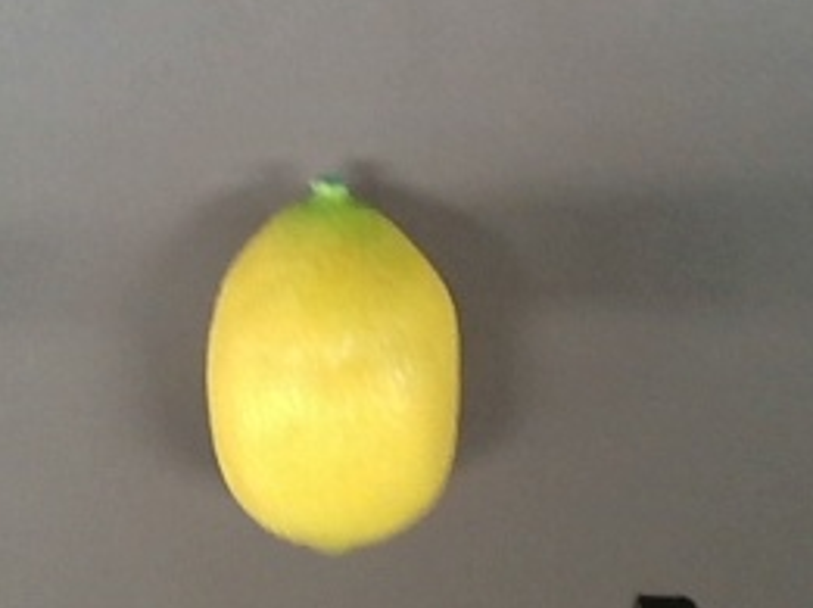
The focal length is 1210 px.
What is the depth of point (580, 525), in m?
0.349
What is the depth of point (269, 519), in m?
0.294
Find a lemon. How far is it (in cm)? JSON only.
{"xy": [334, 375], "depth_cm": 27.5}
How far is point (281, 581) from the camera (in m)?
0.353
